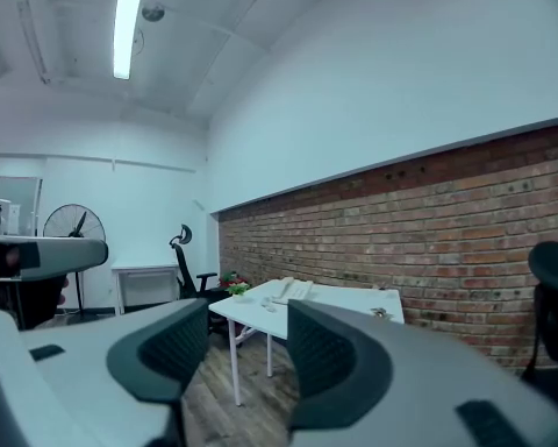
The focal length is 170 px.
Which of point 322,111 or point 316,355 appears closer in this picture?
point 316,355

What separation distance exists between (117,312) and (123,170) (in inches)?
72.96

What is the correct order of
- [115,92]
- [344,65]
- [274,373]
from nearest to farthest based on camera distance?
[344,65] → [274,373] → [115,92]

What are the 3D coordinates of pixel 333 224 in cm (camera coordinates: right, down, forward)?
(37.4, 0.5, 121.9)

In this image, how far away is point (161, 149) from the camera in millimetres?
2115

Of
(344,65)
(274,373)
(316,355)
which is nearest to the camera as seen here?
(316,355)

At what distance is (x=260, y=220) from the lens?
5.913ft

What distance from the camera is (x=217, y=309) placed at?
734 millimetres

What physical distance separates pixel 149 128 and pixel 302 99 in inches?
90.95

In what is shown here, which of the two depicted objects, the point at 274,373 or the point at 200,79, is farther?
the point at 200,79

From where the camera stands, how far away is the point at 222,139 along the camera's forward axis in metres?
2.20

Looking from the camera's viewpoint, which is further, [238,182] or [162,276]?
[162,276]

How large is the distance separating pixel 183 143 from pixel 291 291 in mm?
2696

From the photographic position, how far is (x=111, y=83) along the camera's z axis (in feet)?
4.23

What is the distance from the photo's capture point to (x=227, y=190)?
204.8 cm

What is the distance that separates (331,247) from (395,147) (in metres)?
0.73

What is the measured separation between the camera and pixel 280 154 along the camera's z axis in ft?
4.56

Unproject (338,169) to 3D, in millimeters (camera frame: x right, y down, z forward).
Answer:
(368, -321, 1034)

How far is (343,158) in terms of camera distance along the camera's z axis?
1009mm

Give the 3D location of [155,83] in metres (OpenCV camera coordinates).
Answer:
(-1.614, -1.938, 1.608)

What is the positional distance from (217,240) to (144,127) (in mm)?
2098

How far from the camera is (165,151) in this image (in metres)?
2.17

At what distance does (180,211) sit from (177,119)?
1.56 meters
